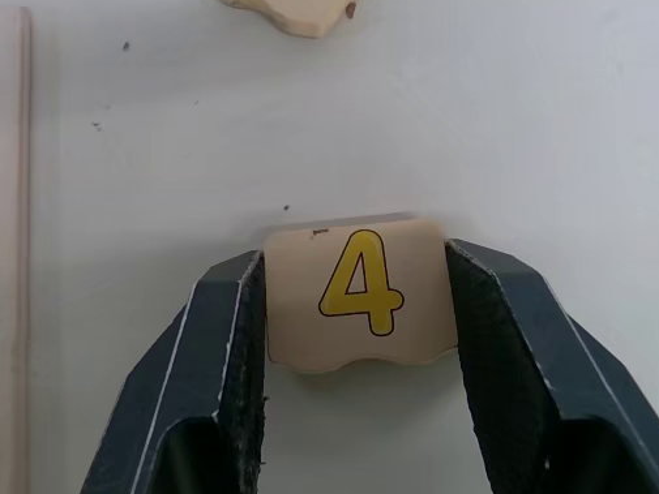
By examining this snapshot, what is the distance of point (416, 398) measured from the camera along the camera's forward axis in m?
0.10

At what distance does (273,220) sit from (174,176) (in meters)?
0.03

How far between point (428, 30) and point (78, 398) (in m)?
0.11

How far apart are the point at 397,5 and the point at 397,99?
0.089 feet

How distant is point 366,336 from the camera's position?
0.10 m

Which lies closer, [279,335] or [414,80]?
[279,335]

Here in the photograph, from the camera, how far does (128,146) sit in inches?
4.51

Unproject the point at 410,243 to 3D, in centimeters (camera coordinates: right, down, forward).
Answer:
(1.6, -0.1, 10.0)

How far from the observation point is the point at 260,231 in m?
0.11

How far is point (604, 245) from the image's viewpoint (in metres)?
0.11

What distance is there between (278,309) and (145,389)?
39mm

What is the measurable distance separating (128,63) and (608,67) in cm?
11.6

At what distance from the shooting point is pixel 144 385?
62mm

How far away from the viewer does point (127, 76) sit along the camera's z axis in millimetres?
120

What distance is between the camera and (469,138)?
0.377ft

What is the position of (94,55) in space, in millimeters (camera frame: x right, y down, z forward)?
(-60, -48, 121)

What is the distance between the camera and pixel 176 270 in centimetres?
10.5

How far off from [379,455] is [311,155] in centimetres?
6.3

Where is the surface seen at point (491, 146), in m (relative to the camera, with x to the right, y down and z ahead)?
(0.036, -0.023, 0.114)

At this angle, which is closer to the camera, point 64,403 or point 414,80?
point 64,403
